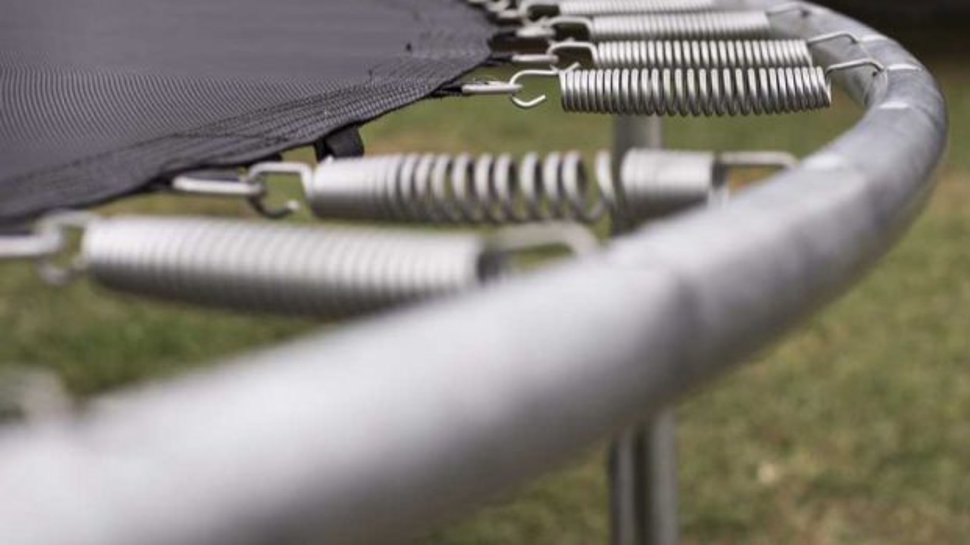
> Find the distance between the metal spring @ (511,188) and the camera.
68.4 cm
